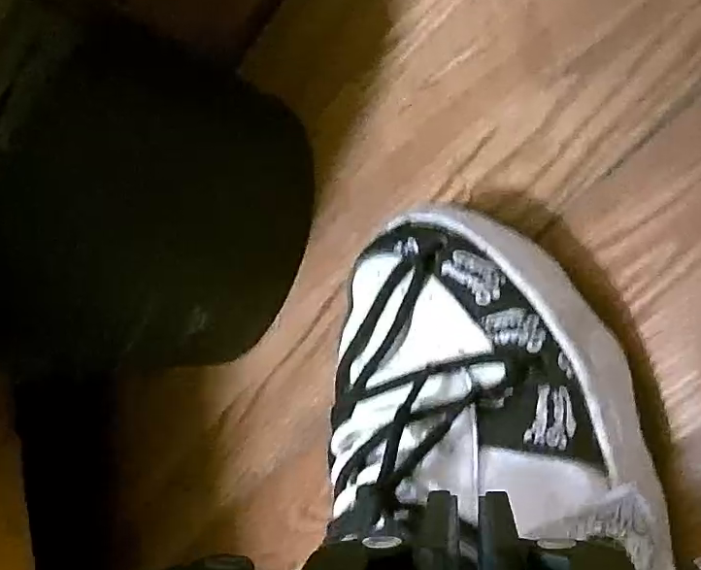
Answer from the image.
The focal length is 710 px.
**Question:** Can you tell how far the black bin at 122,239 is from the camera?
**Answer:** 345 millimeters

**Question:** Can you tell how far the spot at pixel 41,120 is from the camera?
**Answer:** 295 millimeters

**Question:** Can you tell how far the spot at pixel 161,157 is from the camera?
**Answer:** 352 millimeters

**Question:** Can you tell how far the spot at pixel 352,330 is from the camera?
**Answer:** 289 millimeters

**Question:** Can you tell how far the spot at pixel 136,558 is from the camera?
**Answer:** 541 millimeters

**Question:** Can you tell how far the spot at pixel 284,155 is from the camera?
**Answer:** 420 millimeters

